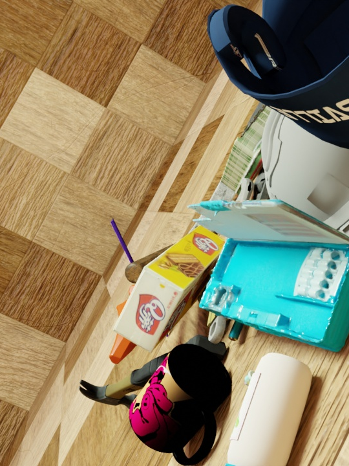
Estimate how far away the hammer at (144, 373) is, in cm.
85.1
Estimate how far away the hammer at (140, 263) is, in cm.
97.6
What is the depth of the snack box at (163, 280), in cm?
86.6
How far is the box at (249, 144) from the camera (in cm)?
91.6
